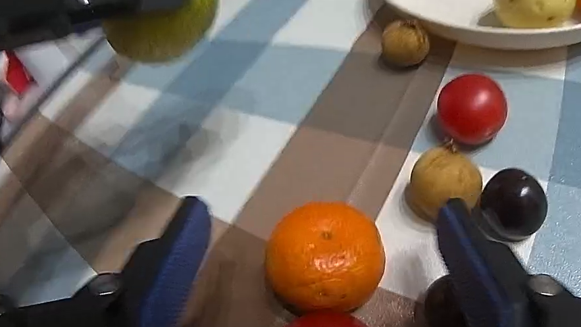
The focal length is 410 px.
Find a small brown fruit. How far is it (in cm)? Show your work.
Pixel: (405, 42)
Edge pixels: (404, 70), (406, 20)
Apparent span = √((406 − 404)² + (70 − 20)²) = 50 px
True span ≈ 3.0 cm
Distance from the camera = focal length × true span ÷ apparent span = 410 × 3.0 ÷ 50 = 24.6 cm
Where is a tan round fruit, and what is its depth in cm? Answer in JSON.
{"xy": [446, 182], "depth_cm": 15.2}
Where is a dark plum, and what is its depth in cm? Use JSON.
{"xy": [514, 203], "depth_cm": 14.1}
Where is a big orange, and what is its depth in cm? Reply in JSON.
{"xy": [324, 256], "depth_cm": 13.5}
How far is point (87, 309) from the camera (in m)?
0.066
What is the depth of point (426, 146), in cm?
19.9
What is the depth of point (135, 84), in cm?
33.9
